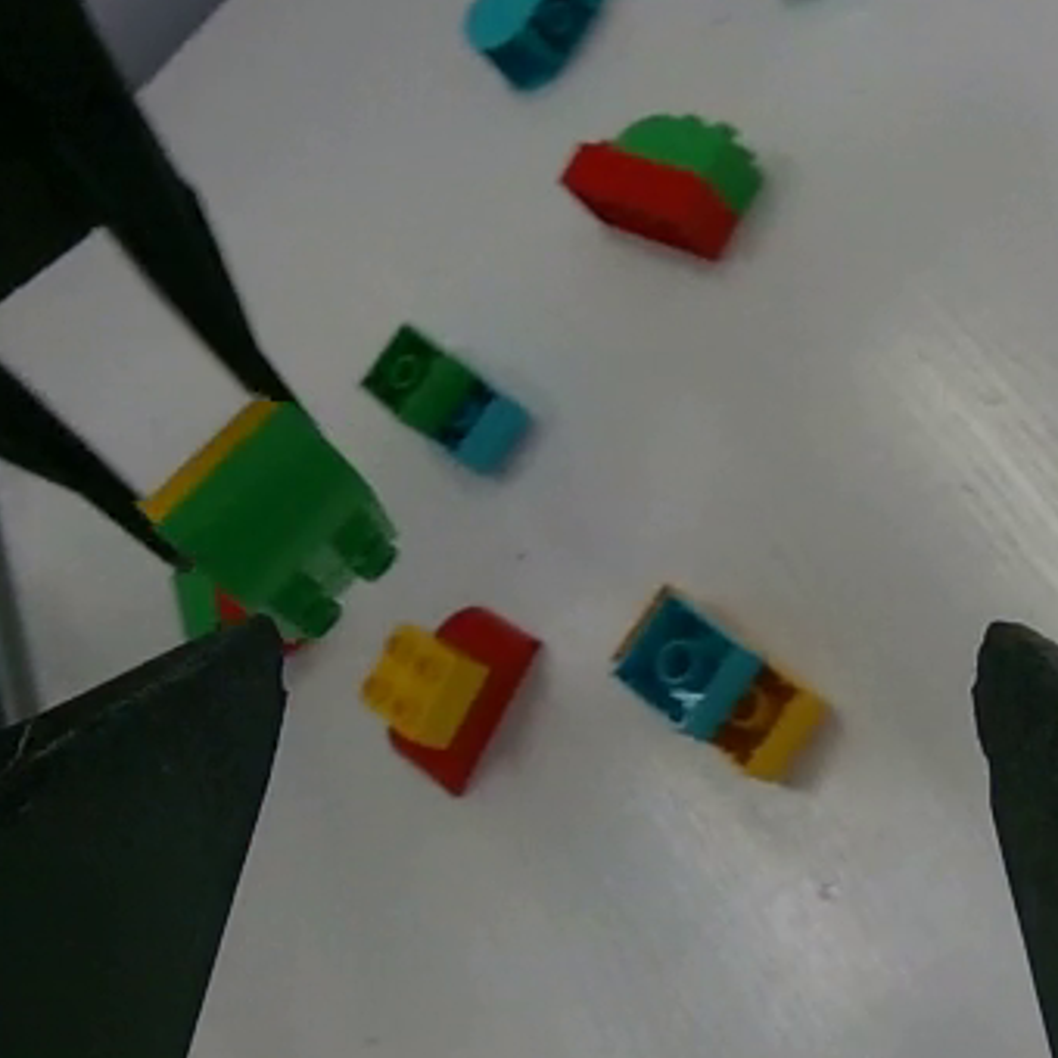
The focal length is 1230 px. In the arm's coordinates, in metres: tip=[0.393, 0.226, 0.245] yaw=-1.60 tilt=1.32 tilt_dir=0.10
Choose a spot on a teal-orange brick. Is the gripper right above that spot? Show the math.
Teal-orange brick: at (714, 676)
Spot straight below the gripper: (1045, 862)
Error right in the image ~ -0.081 m
Error up in the image ~ 0.053 m
Image right, in the arm's axes = (cos(yaw), sin(yaw)) = (cos(-1.60), sin(-1.60)) = (-0.029, -1.000)
Image up, in the arm's axes = (-sin(yaw), cos(yaw)) = (1.000, -0.029)
Move = error right * image right + error up * image up = -0.081 * (-0.029, -1.000) + 0.053 * (1.000, -0.029) = (0.055, 0.079) m
Target = tip + move = (0.393, 0.226) + (0.055, 0.079) = (0.448, 0.305) m
Length of the move = sqrt(0.055**2 + 0.079**2) = 0.096 m
Lined up (within 0.02 m)? 0.096 >= 0.02, so no
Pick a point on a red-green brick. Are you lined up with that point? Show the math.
Red-green brick: at (667, 185)
Spot straight below the gripper: (1045, 862)
Error right in the image ~ -0.099 m
Error up in the image ~ 0.238 m
Image right, in the arm's axes = (cos(yaw), sin(yaw)) = (cos(-1.60), sin(-1.60)) = (-0.029, -1.000)
Image up, in the arm's axes = (-sin(yaw), cos(yaw)) = (1.000, -0.029)
Move = error right * image right + error up * image up = -0.099 * (-0.029, -1.000) + 0.238 * (1.000, -0.029) = (0.241, 0.092) m
Target = tip + move = (0.393, 0.226) + (0.241, 0.092) = (0.634, 0.318) m
Length of the move = sqrt(0.241**2 + 0.092**2) = 0.258 m
Lined up (within 0.02 m)? 0.258 >= 0.02, so no
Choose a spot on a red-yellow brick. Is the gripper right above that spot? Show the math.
Red-yellow brick: at (449, 692)
Spot straight below the gripper: (1045, 862)
Error right in the image ~ -0.183 m
Error up in the image ~ 0.062 m
Image right, in the arm's axes = (cos(yaw), sin(yaw)) = (cos(-1.60), sin(-1.60)) = (-0.029, -1.000)
Image up, in the arm's axes = (-sin(yaw), cos(yaw)) = (1.000, -0.029)
Move = error right * image right + error up * image up = -0.183 * (-0.029, -1.000) + 0.062 * (1.000, -0.029) = (0.067, 0.181) m
Target = tip + move = (0.393, 0.226) + (0.067, 0.181) = (0.460, 0.407) m
Length of the move = sqrt(0.067**2 + 0.181**2) = 0.193 m
Lined up (within 0.02 m)? 0.193 >= 0.02, so no
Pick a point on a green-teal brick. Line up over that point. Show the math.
Green-teal brick: at (443, 393)
Spot straight below the gripper: (1045, 862)
Error right in the image ~ -0.193 m
Error up in the image ~ 0.176 m
Image right, in the arm's axes = (cos(yaw), sin(yaw)) = (cos(-1.60), sin(-1.60)) = (-0.029, -1.000)
Image up, in the arm's axes = (-sin(yaw), cos(yaw)) = (1.000, -0.029)
Move = error right * image right + error up * image up = -0.193 * (-0.029, -1.000) + 0.176 * (1.000, -0.029) = (0.182, 0.188) m
Target = tip + move = (0.393, 0.226) + (0.182, 0.188) = (0.575, 0.414) m
Length of the move = sqrt(0.182**2 + 0.188**2) = 0.262 m
Lined up to begin with (within 0.02 m)? 0.262 >= 0.02, so no
